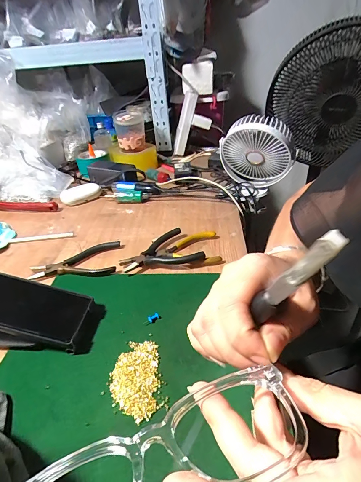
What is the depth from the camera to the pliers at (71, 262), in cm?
49.0
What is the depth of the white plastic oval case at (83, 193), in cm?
71.0
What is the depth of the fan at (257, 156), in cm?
63.4
